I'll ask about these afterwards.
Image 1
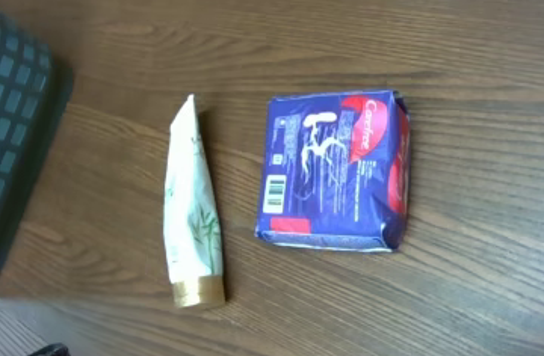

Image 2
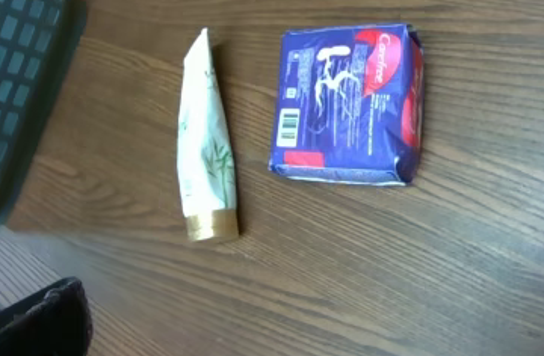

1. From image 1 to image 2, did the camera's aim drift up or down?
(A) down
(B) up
A
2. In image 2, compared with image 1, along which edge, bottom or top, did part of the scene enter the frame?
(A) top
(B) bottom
B
